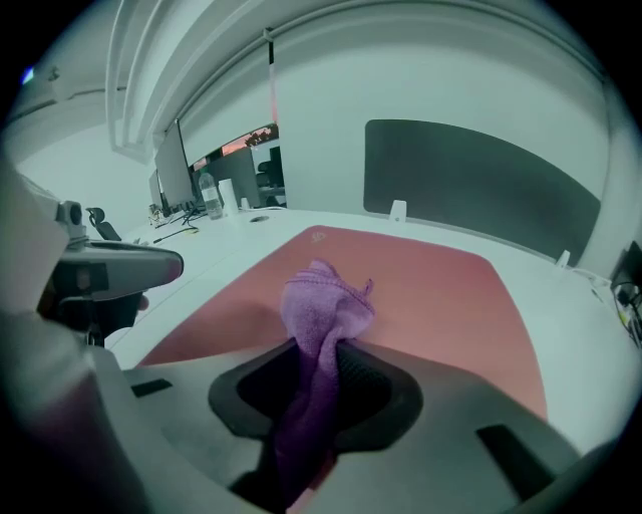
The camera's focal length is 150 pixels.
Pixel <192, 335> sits 12.6 centimetres from the camera.
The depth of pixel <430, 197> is 30.5 centimetres.
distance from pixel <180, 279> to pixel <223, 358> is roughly 25.7 centimetres
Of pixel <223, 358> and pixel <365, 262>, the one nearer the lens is pixel <223, 358>.
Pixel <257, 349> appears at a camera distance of 8.2 centimetres.
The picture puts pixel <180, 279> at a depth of 21.6 centimetres.
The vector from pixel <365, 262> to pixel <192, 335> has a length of 24.4 centimetres.
